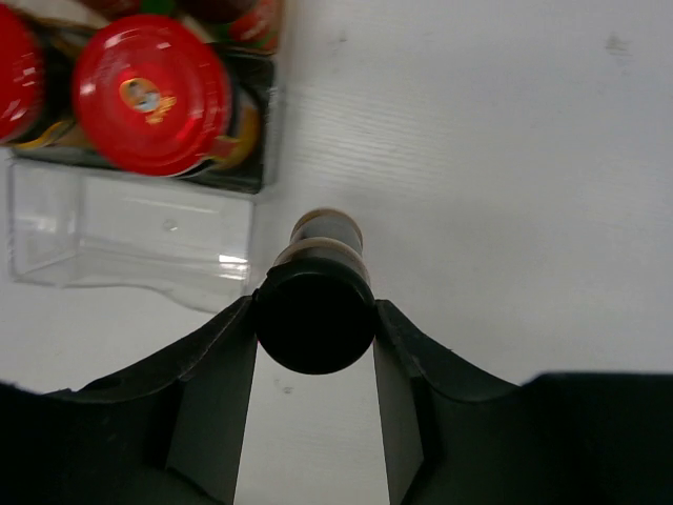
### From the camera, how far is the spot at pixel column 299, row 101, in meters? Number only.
0.30

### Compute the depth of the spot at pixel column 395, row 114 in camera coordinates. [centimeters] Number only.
30

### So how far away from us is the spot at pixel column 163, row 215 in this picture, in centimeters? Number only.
32

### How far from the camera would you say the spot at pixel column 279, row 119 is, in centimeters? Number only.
30

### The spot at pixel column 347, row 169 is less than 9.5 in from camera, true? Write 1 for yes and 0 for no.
0

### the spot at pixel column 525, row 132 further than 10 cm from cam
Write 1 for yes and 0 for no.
1

